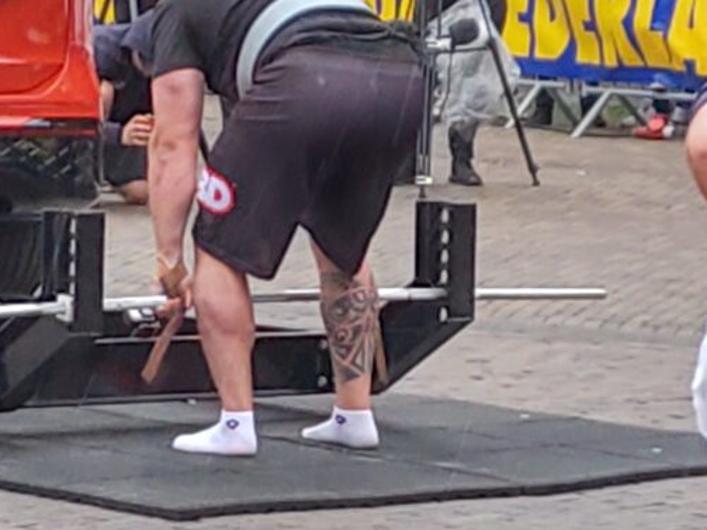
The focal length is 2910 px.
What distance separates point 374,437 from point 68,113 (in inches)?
73.5

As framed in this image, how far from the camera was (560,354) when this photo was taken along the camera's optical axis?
33.5 ft

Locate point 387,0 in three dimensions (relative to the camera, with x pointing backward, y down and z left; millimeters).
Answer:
(-17171, -1562, -199)

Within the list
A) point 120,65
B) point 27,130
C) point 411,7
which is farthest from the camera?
point 411,7

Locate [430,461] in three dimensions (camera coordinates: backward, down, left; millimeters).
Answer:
(-7939, 536, -211)

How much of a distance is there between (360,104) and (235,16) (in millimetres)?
452

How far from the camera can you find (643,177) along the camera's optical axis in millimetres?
15415

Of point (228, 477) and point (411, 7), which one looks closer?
point (228, 477)

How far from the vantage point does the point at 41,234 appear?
9511 mm

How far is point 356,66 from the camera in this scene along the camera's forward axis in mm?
7699

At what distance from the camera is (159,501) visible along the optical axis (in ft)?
23.7

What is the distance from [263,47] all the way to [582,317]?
3681mm

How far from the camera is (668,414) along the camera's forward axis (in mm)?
9013

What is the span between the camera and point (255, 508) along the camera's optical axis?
720 cm

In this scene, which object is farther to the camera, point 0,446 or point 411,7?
point 411,7

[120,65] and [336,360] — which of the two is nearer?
[336,360]

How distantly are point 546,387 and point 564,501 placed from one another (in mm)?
2034

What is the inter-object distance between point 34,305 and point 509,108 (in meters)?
7.37

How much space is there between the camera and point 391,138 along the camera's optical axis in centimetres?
771

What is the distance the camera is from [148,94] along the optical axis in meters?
13.9

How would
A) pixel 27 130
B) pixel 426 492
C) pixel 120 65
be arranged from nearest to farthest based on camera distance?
pixel 426 492
pixel 27 130
pixel 120 65

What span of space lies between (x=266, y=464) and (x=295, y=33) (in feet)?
3.85

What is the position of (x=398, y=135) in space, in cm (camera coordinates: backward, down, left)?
(-772, -34, -12)
